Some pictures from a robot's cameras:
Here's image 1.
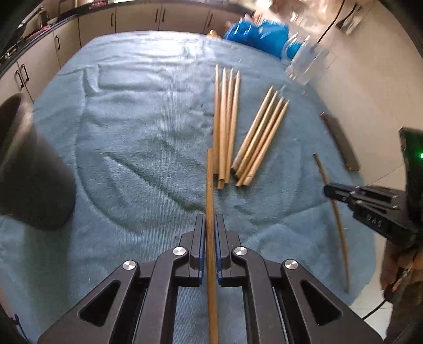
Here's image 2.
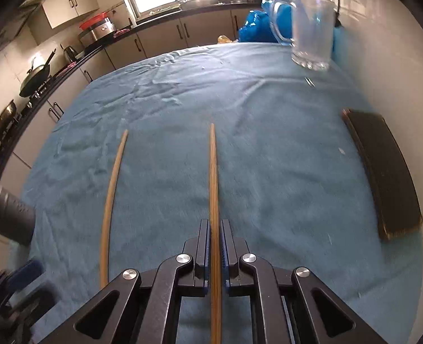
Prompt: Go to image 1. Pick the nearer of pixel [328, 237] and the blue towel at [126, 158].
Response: The blue towel at [126, 158].

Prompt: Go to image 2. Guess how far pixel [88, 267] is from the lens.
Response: 121 mm.

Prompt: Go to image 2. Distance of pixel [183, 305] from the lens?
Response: 99 mm.

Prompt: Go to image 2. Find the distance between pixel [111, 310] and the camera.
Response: 46 mm.

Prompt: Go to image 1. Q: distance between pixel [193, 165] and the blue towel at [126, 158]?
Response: 69 mm.

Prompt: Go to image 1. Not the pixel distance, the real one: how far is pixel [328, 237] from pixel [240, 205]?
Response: 148 mm.

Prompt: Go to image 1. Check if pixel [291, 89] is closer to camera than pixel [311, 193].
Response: No.

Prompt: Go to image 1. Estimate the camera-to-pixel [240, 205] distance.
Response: 161 mm.

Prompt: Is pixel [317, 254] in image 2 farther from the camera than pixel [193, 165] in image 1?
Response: No.

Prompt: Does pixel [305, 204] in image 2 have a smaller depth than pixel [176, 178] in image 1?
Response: Yes.

